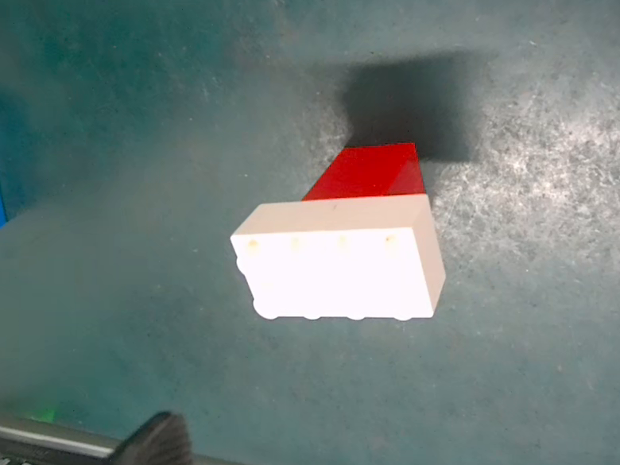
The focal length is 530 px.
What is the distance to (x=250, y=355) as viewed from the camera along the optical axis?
1.061ft

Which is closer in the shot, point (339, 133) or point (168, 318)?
point (339, 133)

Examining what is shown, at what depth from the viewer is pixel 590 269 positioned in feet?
0.672

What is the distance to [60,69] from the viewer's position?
0.267 metres

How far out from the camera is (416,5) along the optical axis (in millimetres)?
179

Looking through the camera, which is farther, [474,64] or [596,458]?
[596,458]

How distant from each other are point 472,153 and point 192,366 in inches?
8.62

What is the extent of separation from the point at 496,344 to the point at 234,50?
0.168 metres

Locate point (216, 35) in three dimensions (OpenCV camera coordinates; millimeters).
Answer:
(-36, -75, 221)

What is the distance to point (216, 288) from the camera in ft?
0.998

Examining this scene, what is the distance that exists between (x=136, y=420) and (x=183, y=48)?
0.846 ft

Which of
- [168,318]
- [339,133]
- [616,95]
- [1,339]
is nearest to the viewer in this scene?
[616,95]

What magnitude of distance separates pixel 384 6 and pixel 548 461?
8.96 inches

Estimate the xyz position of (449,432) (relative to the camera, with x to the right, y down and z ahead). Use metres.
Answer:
(0.076, 0.098, 0.292)

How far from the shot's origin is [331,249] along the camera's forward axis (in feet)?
0.576

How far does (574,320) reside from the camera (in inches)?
8.71

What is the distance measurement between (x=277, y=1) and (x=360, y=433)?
22.7cm

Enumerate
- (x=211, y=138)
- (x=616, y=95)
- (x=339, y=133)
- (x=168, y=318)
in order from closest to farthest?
(x=616, y=95)
(x=339, y=133)
(x=211, y=138)
(x=168, y=318)

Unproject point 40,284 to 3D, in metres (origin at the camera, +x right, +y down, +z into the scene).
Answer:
(-0.151, 0.024, 0.366)

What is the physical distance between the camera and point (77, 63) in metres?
0.261

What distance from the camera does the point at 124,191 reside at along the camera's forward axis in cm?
29.3

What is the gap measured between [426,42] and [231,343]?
0.200 meters

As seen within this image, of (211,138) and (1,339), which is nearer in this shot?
(211,138)
